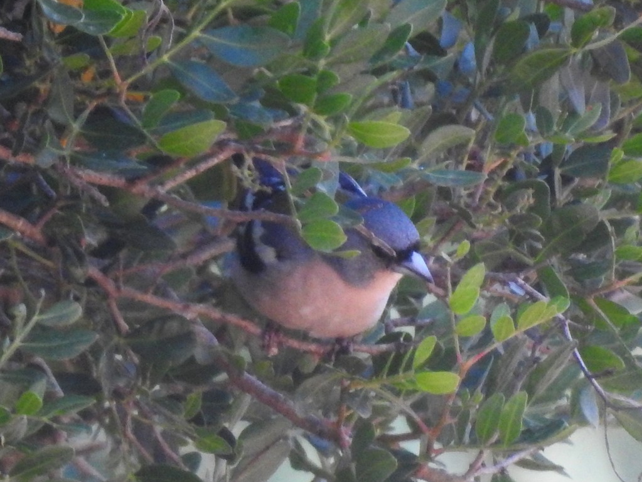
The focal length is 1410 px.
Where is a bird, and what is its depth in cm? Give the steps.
Pixel: (324, 274)
Opposite edges: (232, 262), (428, 268)
Apparent size = √((428 − 232)² + (268 − 262)²) = 196 px
Actual size ≈ 8.6 cm
Depth = focal length × actual size ÷ apparent size = 1410 × 8.6 ÷ 196 = 61.9 cm
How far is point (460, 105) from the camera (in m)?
0.546
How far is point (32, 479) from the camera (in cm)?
47.9
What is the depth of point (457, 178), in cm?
50.0
